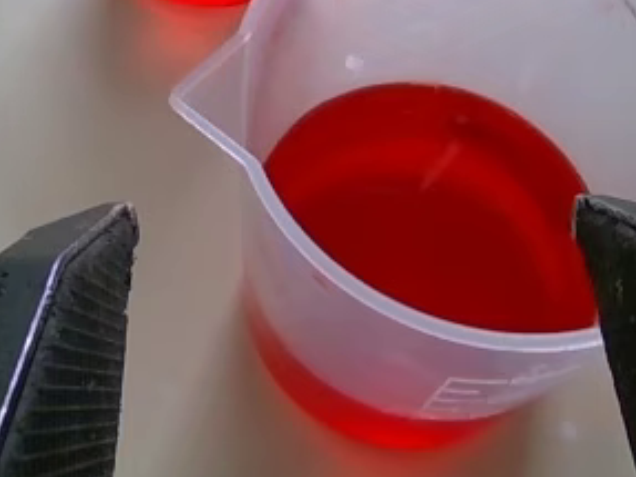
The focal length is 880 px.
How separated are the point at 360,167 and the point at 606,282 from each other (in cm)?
14.1

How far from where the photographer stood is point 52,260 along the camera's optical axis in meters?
0.076

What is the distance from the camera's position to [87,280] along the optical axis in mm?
81

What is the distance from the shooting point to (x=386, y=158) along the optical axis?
234 millimetres

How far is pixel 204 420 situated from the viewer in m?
0.227

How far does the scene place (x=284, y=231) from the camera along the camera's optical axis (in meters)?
0.135

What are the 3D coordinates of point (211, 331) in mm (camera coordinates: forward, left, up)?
(236, 29, -25)

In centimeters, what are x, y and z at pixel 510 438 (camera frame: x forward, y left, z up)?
(23.5, -5.0, -5.2)

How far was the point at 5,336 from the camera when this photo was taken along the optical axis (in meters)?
0.068

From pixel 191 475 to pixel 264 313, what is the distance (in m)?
0.053

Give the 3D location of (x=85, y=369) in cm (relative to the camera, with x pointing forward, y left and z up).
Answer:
(7.9, 2.1, -1.2)

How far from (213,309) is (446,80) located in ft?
0.286

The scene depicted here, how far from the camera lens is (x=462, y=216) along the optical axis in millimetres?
236

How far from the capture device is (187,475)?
222mm

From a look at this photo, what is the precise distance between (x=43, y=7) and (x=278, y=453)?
157 mm

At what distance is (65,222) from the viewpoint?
0.295 feet
